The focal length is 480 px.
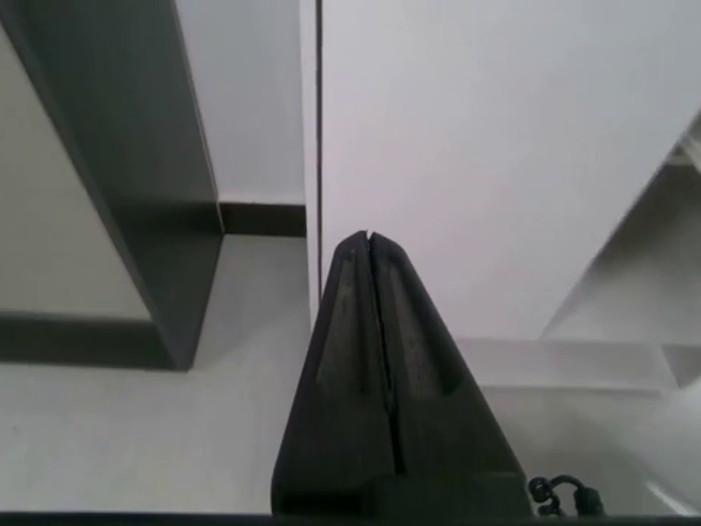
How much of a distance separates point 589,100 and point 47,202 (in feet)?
1.251

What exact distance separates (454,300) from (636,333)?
0.708 ft

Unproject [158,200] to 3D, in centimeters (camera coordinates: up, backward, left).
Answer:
(6.2, -46.7, 19.1)

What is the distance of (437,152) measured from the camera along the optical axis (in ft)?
1.037

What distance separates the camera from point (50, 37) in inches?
11.13

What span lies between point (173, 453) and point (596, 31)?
54.2 centimetres

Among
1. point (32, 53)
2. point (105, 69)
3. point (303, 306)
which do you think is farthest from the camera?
point (303, 306)

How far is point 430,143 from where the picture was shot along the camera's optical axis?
0.311 meters

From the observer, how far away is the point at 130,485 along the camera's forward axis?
503mm

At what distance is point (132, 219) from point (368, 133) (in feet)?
0.755

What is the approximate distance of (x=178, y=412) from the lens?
554mm

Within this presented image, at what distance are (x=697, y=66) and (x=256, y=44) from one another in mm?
400

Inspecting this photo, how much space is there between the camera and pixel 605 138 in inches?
12.03

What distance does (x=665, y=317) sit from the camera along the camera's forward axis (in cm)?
51.7

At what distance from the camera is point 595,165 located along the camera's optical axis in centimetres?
32.2

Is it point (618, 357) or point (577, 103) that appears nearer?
point (577, 103)

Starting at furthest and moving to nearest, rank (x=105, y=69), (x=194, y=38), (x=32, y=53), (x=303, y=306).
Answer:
(x=303, y=306)
(x=194, y=38)
(x=105, y=69)
(x=32, y=53)

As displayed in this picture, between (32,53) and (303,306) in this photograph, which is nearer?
(32,53)

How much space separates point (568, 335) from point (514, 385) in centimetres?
10.7

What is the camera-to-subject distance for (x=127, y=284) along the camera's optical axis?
0.437m

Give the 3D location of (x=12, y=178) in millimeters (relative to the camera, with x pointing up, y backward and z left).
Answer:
(61, -337, 247)

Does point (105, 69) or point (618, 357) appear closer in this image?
point (105, 69)

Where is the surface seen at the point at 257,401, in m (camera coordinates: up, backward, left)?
(-0.166, -0.568, 0.112)
